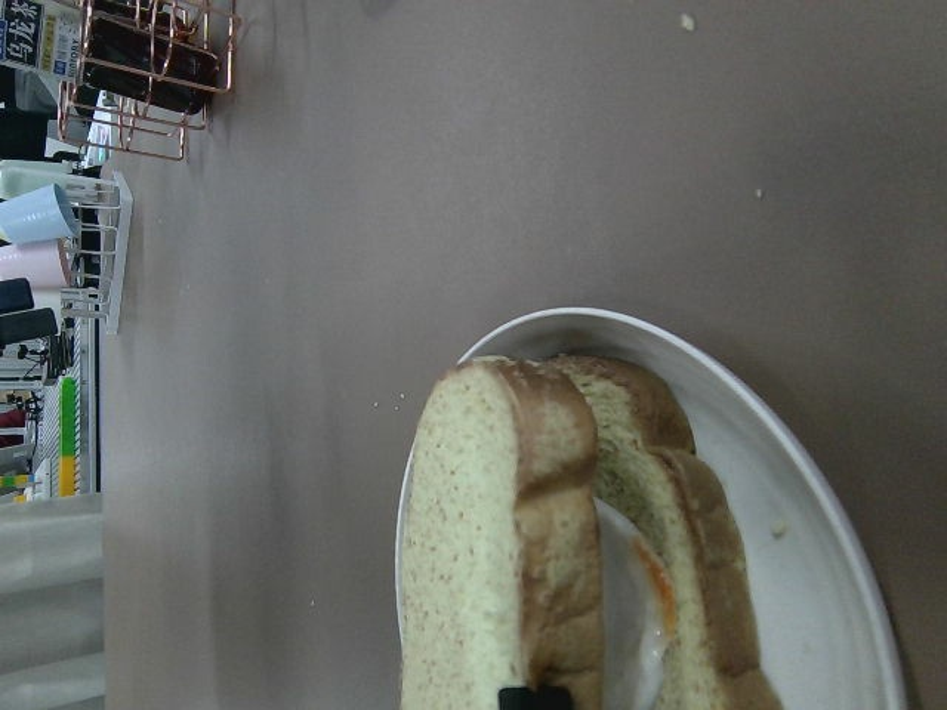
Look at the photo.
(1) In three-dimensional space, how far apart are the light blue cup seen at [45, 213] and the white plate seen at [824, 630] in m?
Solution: Approximately 1.070 m
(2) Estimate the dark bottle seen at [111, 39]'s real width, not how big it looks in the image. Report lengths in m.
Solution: Approximately 0.062 m
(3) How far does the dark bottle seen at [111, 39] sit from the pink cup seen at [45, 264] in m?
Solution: Approximately 0.517 m
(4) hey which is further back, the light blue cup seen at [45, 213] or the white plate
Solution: The light blue cup
